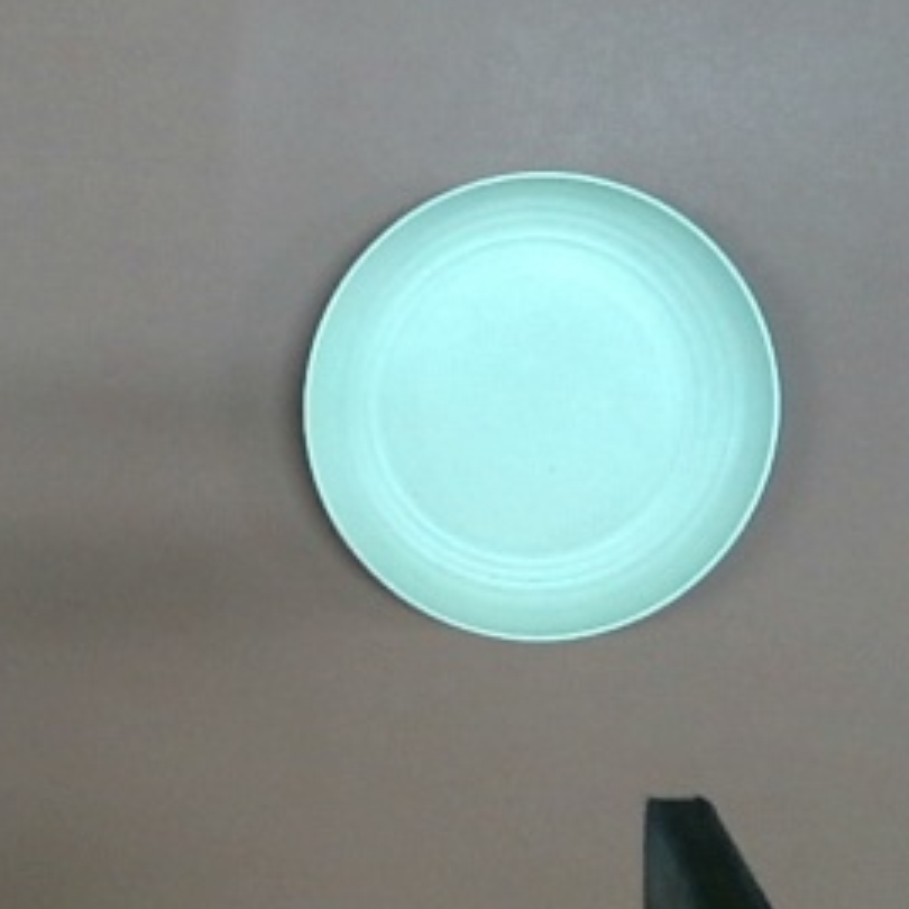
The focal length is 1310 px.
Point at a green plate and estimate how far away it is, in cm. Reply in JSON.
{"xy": [547, 382], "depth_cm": 63.5}
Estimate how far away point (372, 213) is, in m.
0.633
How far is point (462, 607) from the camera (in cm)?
63.2
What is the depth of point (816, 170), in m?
0.623
